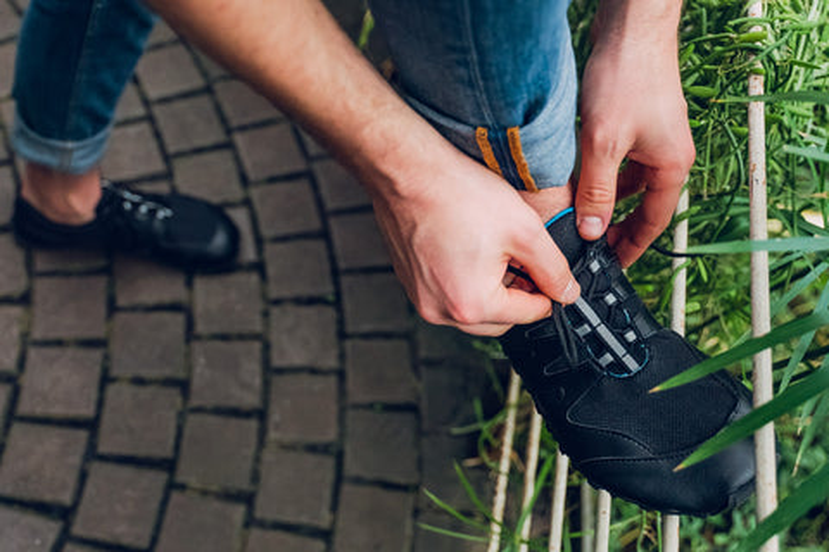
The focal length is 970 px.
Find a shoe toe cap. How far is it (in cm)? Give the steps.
Location: (681, 483)
Endpoints: (591, 482), (753, 480)
Apparent size = sqrt((753 - 591)^2 + (482 - 480)^2) = 162 px
True size ≈ 12.0 cm
Depth = focal length * true size / apparent size = 970 * 12.0 / 162 = 71.9 cm
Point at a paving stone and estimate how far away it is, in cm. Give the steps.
Location: (61, 383)
Endpoints: (18, 401), (101, 363)
Apparent size = sqrt((101 - 18)^2 + (401 - 363)^2) = 91 px
True size ≈ 9.7 cm
Depth = focal length * true size / apparent size = 970 * 9.7 / 91 = 103.4 cm
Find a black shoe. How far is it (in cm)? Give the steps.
Location: (615, 392)
Endpoints: (550, 230), (715, 509)
Apparent size = sqrt((715 - 550)^2 + (509 - 230)^2) = 324 px
True size ≈ 25.1 cm
Depth = focal length * true size / apparent size = 970 * 25.1 / 324 = 75.1 cm
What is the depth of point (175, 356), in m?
1.05
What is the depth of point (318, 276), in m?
1.10
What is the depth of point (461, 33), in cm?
59.3
